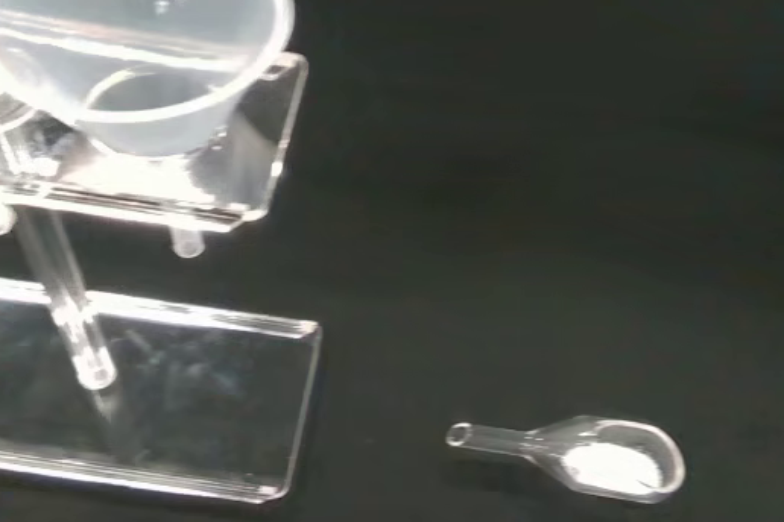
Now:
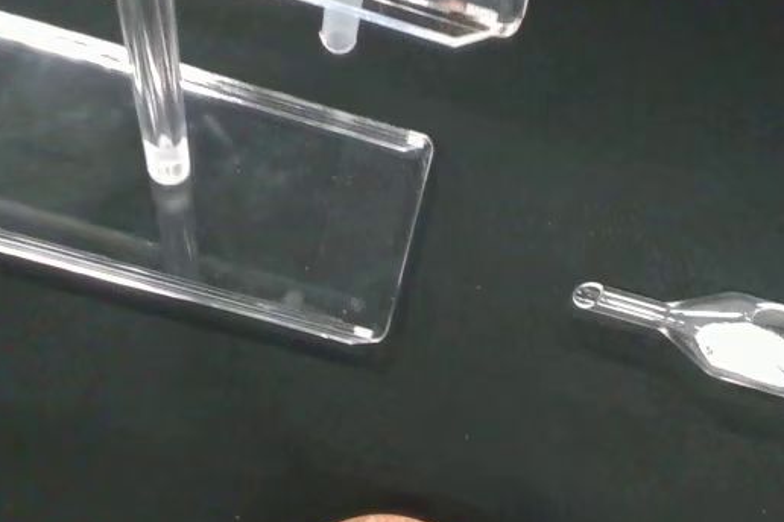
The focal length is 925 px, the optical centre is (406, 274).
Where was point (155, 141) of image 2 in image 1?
[80, 354]
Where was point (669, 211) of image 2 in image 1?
[530, 357]
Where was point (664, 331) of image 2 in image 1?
[529, 457]
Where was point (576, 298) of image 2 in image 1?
[449, 438]
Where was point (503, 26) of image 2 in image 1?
[262, 216]
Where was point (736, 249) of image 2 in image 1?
[591, 382]
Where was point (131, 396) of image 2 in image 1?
out of view
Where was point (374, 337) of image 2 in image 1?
[277, 493]
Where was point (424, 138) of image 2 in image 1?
[314, 325]
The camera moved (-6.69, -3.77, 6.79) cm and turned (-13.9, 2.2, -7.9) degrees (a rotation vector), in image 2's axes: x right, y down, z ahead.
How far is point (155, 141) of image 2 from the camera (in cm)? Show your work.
Match in image 1: (80, 354)
Lens distortion: small
Without the rotation = (80, 354) rotated by (13.9, -2.2, 7.9) degrees = (42, 79)
Parallax in x = 42 − 155 = -113 px
Pixels from centre = 42 − 406 = -364 px
Depth = (focal length × move right − pixels from centre × move ahead) ÷ parallax = (925 × (-6.69) − (-364) × 6.79) ÷ (-113) = (-6188.25 − (-2471.56)) ÷ (-113) = -3716.69 ÷ (-113) = 32.9 cm
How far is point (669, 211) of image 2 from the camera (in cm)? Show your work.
Match in image 1: (530, 357)
Lens distortion: small
Without the rotation = (530, 357) rotated by (13.9, -2.2, 7.9) degrees = (498, 146)
Parallax in x = 498 − 669 = -171 px
Pixels from centre = 498 − 406 = 92 px
Depth = (focal length × move right − pixels from centre × move ahead) ÷ parallax = (925 × (-6.69) − 92 × 6.79) ÷ (-171) = (-6188.25 − 624.68) ÷ (-171) = -6812.93 ÷ (-171) = 39.8 cm
